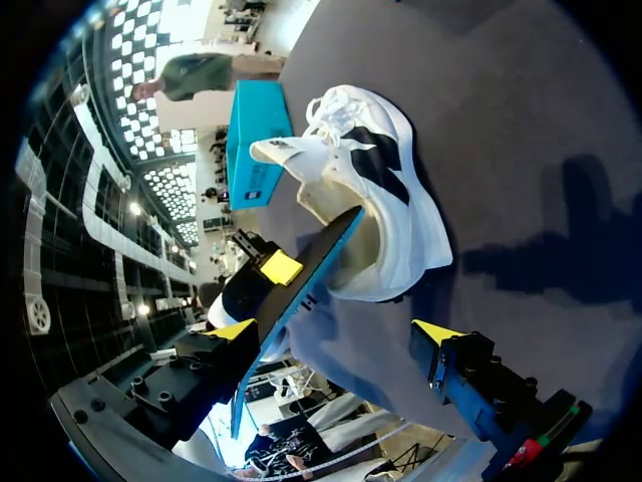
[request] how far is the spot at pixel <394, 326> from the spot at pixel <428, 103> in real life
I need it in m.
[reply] 0.301
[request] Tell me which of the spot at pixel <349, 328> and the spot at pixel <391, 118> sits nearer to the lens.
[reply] spot at pixel <391, 118>
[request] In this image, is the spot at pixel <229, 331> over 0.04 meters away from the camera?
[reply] yes
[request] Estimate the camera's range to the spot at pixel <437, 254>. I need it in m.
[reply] 0.192
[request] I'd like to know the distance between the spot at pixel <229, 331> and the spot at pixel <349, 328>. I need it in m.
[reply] 0.349
